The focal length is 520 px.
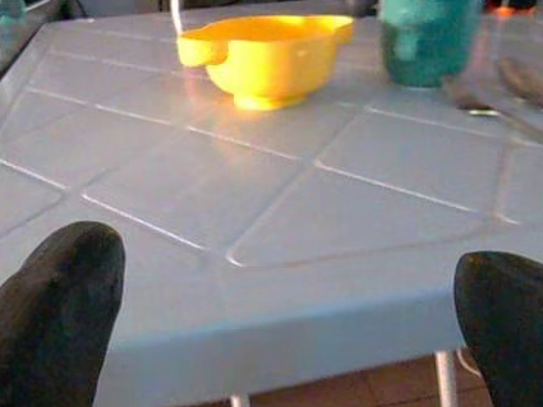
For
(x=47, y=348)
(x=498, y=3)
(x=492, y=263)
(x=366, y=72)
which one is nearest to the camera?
(x=47, y=348)

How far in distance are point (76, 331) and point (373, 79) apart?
431mm

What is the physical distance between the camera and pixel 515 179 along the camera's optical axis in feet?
0.989

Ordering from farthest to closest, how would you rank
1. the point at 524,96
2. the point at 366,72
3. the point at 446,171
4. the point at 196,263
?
the point at 366,72 > the point at 524,96 > the point at 446,171 > the point at 196,263

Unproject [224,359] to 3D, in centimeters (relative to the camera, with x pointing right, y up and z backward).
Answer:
(-1.9, -6.2, -20.4)

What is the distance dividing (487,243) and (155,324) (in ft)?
0.511

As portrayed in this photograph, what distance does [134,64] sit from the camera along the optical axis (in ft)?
1.797

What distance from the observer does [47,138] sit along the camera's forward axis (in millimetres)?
372

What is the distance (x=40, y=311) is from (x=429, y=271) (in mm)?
188

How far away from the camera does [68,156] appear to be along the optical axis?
1.121 feet

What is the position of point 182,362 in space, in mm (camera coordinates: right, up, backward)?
(-35, -63, -200)

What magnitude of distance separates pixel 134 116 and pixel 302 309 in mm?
257

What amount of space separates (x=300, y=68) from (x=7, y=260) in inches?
9.22

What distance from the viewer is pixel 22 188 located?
30.1 cm

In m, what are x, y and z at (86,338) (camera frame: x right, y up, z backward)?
(-0.029, -0.021, -0.080)

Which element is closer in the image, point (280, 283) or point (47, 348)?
point (47, 348)

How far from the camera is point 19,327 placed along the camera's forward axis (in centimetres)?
6.5

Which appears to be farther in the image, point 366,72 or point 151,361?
point 366,72

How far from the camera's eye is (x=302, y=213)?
0.270 m

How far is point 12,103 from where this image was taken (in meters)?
0.452

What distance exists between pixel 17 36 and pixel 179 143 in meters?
0.487

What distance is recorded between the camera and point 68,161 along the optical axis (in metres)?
0.335
